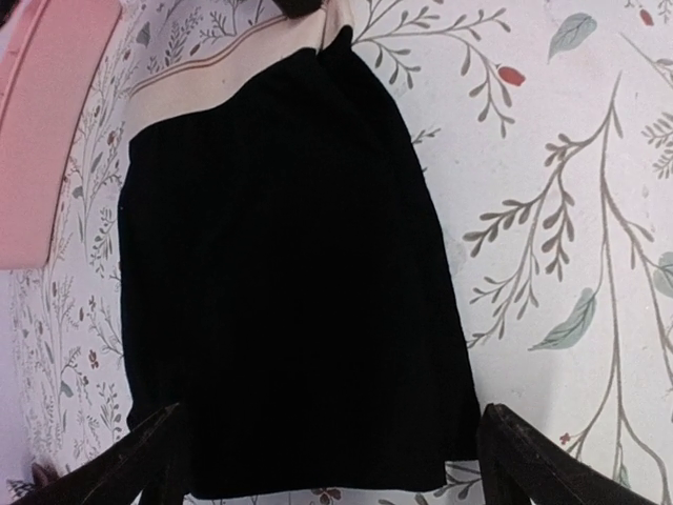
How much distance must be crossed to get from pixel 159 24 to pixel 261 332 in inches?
9.69

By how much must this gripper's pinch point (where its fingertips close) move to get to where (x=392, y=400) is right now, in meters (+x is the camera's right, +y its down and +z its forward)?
(0.020, 0.002, 0.024)

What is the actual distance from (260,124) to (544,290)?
0.433 feet

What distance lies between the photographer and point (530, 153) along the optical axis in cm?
10.8

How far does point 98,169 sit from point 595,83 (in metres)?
0.314

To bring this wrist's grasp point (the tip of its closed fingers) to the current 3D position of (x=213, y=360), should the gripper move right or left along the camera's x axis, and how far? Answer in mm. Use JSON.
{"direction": "left", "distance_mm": 56}

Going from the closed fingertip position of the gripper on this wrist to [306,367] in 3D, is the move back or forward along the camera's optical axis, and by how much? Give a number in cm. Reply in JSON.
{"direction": "forward", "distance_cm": 4.1}

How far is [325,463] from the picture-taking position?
0.128 metres

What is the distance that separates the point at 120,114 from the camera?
22.9cm

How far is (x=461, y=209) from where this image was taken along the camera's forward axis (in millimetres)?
118

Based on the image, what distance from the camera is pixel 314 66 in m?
0.133

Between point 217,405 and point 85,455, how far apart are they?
244 mm

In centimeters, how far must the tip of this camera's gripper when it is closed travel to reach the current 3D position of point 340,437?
3.9

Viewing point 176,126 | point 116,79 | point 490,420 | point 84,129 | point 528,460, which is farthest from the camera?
point 84,129

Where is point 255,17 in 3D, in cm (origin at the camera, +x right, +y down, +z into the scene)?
(-4.4, -12.9, 17.0)

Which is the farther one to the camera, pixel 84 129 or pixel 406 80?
pixel 84 129

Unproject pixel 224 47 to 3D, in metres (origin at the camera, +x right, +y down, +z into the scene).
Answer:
(-0.062, -0.114, 0.177)

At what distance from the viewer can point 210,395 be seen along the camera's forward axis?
0.503ft

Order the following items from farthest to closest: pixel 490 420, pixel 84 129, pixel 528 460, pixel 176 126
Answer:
pixel 84 129, pixel 176 126, pixel 490 420, pixel 528 460

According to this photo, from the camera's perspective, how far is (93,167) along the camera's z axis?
9.59 inches

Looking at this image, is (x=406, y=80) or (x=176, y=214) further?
(x=176, y=214)

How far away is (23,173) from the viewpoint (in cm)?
23.3

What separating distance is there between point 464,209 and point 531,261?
29 millimetres

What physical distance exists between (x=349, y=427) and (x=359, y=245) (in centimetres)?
6.9

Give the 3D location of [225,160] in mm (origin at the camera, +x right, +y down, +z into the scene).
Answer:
(-51, -41, 160)

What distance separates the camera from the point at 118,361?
21.2 centimetres
